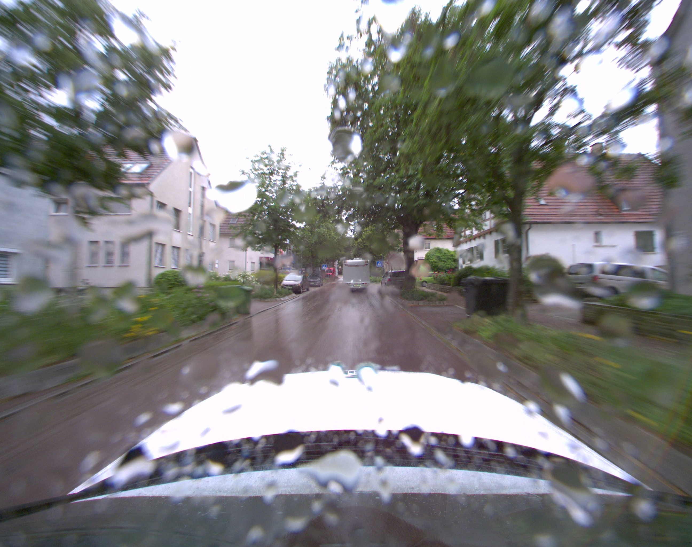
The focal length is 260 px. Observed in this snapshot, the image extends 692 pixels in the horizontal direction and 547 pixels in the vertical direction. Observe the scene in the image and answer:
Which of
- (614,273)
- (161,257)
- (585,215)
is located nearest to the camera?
(614,273)

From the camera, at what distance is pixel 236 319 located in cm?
874

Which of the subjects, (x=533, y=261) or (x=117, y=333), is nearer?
(x=117, y=333)

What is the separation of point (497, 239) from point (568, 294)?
7336 millimetres

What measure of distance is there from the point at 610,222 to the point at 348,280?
17.1 m

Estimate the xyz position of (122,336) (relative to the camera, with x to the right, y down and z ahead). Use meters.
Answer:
(-4.46, 1.24, 5.06)

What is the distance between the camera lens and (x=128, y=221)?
16343mm

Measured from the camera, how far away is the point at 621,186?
7212 mm

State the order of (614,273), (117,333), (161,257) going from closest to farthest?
(117,333) < (614,273) < (161,257)

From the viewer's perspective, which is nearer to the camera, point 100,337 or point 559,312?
point 100,337

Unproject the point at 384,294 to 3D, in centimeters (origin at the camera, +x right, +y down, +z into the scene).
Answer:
(246, 161, 1871)

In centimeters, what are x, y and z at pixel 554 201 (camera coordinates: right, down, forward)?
(1331, -453, 1692)

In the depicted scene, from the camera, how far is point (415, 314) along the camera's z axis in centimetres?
951

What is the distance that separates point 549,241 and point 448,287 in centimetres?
643

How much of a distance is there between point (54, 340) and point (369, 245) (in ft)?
142

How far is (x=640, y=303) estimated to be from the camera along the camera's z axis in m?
6.14

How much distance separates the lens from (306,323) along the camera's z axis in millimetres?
8124

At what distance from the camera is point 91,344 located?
4.45 m

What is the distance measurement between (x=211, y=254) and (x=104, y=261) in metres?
7.65

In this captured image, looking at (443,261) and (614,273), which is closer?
(614,273)

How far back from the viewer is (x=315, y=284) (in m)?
29.4

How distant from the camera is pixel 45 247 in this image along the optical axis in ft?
34.8

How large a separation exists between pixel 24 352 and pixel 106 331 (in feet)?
3.60
